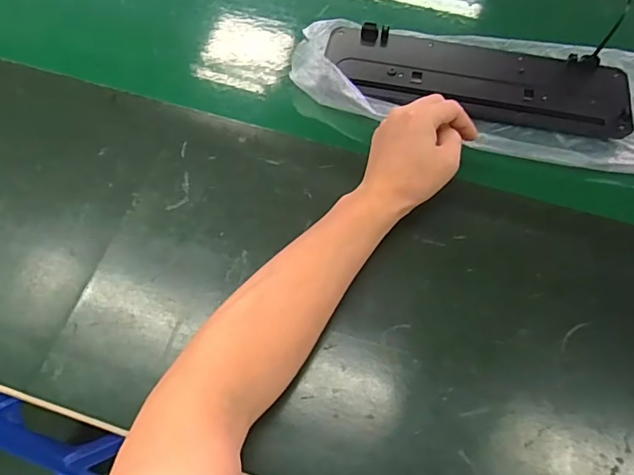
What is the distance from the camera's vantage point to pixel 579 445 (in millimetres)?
422

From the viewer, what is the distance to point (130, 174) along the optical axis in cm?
52.9

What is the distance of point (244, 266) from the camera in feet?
1.591

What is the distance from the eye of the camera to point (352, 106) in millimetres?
563

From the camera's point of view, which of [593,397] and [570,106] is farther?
[570,106]

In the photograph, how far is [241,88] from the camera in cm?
61.1

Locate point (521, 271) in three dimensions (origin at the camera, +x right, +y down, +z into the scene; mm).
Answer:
(203, 34, 493)

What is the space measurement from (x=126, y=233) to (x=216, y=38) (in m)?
0.291

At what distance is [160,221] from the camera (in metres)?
0.510

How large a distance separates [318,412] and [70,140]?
0.393 meters

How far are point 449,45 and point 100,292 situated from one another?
19.44 inches

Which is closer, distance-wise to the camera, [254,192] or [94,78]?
[254,192]

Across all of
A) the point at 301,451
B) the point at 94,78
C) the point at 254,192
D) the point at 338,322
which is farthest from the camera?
the point at 94,78

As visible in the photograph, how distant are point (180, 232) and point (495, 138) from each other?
363 millimetres

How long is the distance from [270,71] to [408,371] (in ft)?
1.301

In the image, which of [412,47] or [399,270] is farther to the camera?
[412,47]

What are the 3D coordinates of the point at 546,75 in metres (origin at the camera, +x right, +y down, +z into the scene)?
(0.277, -0.196, 0.593)

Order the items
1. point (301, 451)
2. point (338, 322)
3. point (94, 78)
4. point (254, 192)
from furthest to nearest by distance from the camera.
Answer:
point (94, 78) > point (254, 192) > point (338, 322) > point (301, 451)

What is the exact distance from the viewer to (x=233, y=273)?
48.1 cm

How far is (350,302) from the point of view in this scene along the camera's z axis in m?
0.476

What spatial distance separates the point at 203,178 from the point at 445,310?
28.5cm

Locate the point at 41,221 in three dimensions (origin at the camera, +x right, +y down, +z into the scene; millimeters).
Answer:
(-282, -17, 506)

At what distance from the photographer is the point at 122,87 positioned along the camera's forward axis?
0.588 metres
